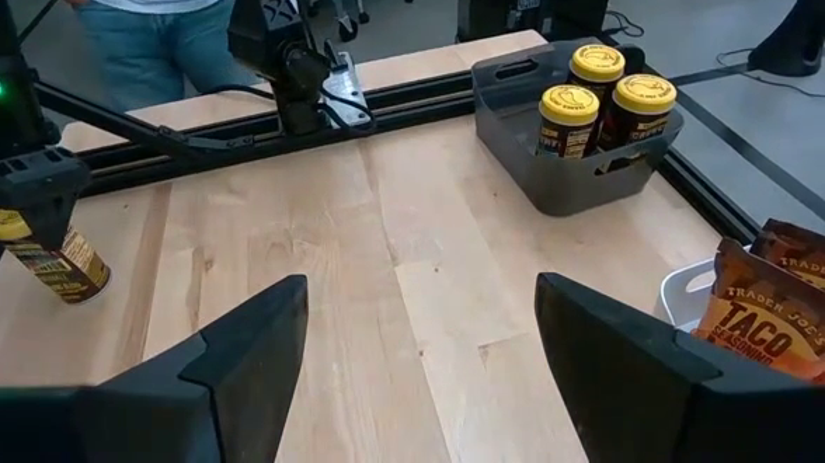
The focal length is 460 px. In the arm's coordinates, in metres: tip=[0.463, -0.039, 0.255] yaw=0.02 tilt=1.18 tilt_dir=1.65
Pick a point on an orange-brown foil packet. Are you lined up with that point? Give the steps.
Orange-brown foil packet: at (763, 317)
Going straight down, the gripper lands: below the picture
Error right in the picture ~ 0.194 m
Error up in the picture ~ 0.082 m
Picture right, in the arm's axes = (cos(yaw), sin(yaw)) = (cos(0.02), sin(0.02)) = (1.000, 0.020)
Picture up, in the arm's axes = (-sin(yaw), cos(yaw)) = (-0.020, 1.000)
Move = error right * picture right + error up * picture up = 0.194 * (1.000, 0.020) + 0.082 * (-0.020, 1.000) = (0.192, 0.086) m
Goal = tip + move = (0.463, -0.039) + (0.192, 0.086) = (0.655, 0.047) m
Distance to move = sqrt(0.192**2 + 0.086**2) = 0.210 m
Lined up (within 0.02 m)? 0.210 >= 0.02, so no
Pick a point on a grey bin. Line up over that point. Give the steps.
Grey bin: at (561, 183)
Going straight down, the gripper lands: below the picture
Error right in the picture ~ 0.133 m
Error up in the picture ~ 0.259 m
Picture right, in the arm's axes = (cos(yaw), sin(yaw)) = (cos(0.02), sin(0.02)) = (1.000, 0.020)
Picture up, in the arm's axes = (-sin(yaw), cos(yaw)) = (-0.020, 1.000)
Move = error right * picture right + error up * picture up = 0.133 * (1.000, 0.020) + 0.259 * (-0.020, 1.000) = (0.128, 0.262) m
Goal = tip + move = (0.463, -0.039) + (0.128, 0.262) = (0.591, 0.223) m
Distance to move = sqrt(0.128**2 + 0.262**2) = 0.292 m
Lined up before moving (within 0.02 m)? 0.292 >= 0.02, so no
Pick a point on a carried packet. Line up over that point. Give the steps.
Carried packet: at (789, 244)
Going straight down, the gripper lands: below the picture
Error right in the picture ~ 0.218 m
Error up in the picture ~ 0.117 m
Picture right, in the arm's axes = (cos(yaw), sin(yaw)) = (cos(0.02), sin(0.02)) = (1.000, 0.020)
Picture up, in the arm's axes = (-sin(yaw), cos(yaw)) = (-0.020, 1.000)
Move = error right * picture right + error up * picture up = 0.218 * (1.000, 0.020) + 0.117 * (-0.020, 1.000) = (0.216, 0.121) m
Goal = tip + move = (0.463, -0.039) + (0.216, 0.121) = (0.679, 0.082) m
Distance to move = sqrt(0.216**2 + 0.121**2) = 0.248 m
Lined up before moving (within 0.02 m)? 0.248 >= 0.02, so no
